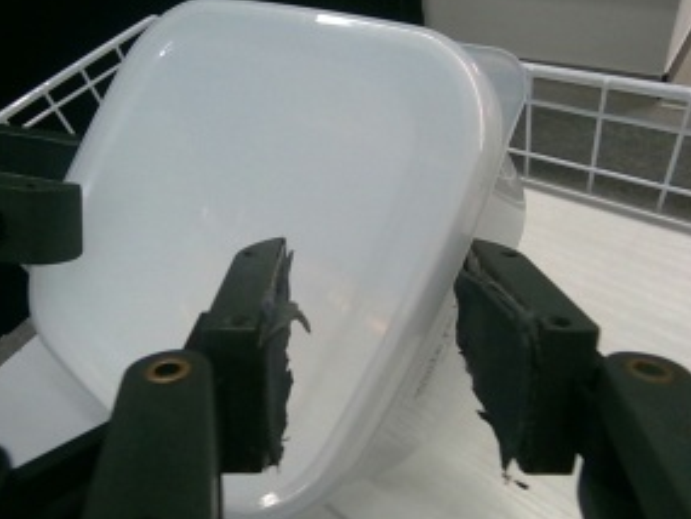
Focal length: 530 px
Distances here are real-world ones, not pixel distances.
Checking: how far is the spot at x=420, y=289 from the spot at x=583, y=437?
0.052 m
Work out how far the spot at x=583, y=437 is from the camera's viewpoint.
0.078 m
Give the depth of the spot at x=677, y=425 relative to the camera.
0.063 m
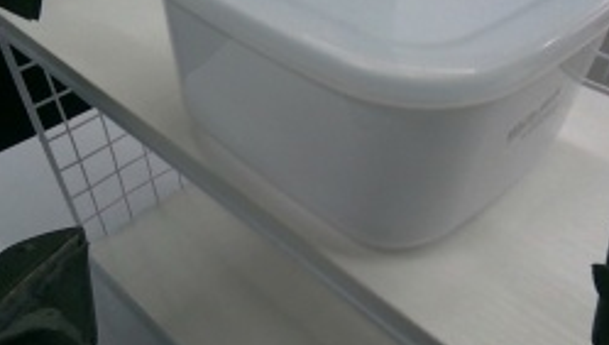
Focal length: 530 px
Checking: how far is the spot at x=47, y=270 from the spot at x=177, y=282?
0.316 m
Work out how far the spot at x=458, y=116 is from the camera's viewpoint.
0.126 m
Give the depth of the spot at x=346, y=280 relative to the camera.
0.155 m
